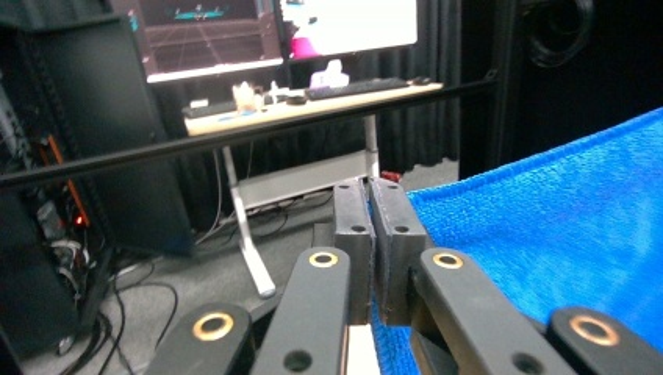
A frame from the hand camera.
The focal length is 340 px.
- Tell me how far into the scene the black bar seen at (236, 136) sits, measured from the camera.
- About 0.96 meters.
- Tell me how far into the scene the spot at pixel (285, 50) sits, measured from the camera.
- About 1.49 meters.
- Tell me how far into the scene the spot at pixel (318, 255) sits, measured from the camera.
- About 0.07 meters.
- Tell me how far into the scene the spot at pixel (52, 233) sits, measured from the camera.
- About 1.42 meters.
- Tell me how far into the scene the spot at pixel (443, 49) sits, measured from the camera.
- About 2.36 meters.
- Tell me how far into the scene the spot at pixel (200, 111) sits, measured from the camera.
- About 1.27 meters.
